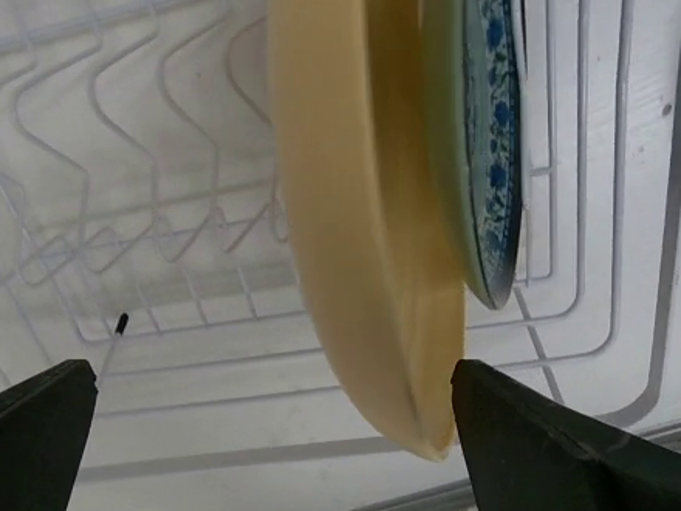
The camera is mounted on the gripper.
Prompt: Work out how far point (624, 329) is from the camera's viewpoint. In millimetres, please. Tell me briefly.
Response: Seen from the camera, point (624, 329) lies at a depth of 363 mm.

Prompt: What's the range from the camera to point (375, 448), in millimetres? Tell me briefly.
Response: Point (375, 448) appears at a camera distance of 417 mm.

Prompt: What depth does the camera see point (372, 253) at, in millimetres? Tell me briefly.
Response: The distance between the lens and point (372, 253) is 114 mm.

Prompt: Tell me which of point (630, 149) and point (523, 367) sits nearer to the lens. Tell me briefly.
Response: Of the two, point (630, 149) and point (523, 367), the one nearest the camera is point (630, 149).

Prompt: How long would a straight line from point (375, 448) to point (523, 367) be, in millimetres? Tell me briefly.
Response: The distance from point (375, 448) to point (523, 367) is 117 mm.

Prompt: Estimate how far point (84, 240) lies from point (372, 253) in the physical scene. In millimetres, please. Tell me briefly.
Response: Measured point to point, point (372, 253) and point (84, 240) are 275 mm apart.

